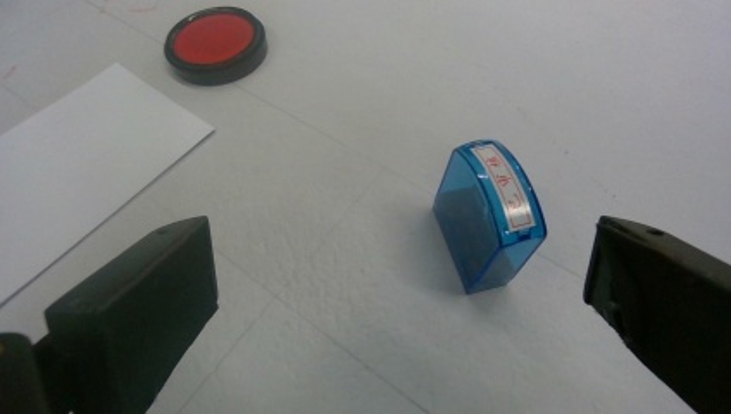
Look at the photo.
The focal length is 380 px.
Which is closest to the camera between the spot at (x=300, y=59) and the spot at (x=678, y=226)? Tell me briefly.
Going with the spot at (x=678, y=226).

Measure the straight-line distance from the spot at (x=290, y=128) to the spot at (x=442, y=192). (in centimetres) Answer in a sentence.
It's about 10.6 cm.

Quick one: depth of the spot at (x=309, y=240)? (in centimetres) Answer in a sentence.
Its depth is about 19.3 cm.

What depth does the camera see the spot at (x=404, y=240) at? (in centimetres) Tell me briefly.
Around 19.1 cm.

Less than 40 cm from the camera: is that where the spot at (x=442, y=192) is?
Yes

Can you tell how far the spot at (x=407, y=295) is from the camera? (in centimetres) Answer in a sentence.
That's 17.7 cm.

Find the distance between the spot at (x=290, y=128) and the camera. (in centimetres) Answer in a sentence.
Its depth is about 23.1 cm.

